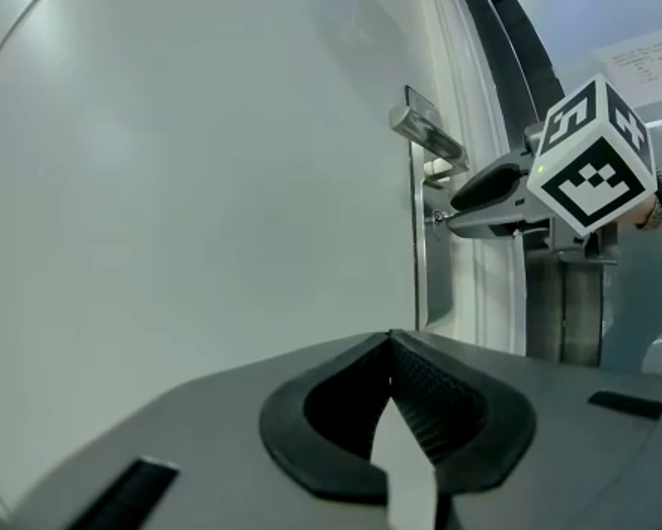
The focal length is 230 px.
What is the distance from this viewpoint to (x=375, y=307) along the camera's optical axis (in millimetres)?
221

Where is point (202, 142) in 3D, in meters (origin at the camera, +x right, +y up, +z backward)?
(-0.094, 0.081, -0.140)

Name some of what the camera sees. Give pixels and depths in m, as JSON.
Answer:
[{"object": "white door", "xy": [204, 171], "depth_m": 0.143}, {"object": "handle", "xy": [426, 129], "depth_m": 0.159}]

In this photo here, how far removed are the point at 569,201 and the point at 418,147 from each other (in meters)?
0.20

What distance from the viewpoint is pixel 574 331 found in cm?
38.8

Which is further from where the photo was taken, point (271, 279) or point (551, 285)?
point (551, 285)

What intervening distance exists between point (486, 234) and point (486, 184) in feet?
0.20

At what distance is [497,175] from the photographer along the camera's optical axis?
0.18 metres

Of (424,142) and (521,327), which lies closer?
(424,142)

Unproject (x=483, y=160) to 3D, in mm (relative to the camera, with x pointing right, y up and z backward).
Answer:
(238, 162, -278)

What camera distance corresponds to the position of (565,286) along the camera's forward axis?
1.322 feet

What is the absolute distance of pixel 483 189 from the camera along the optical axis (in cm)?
20.2

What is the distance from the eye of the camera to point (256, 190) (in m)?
0.16

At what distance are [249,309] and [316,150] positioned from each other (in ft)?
0.46

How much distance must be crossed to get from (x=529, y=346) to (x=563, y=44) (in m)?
0.95

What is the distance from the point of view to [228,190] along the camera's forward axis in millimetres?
153

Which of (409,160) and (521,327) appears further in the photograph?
(521,327)

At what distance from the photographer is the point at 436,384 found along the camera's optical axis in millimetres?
77
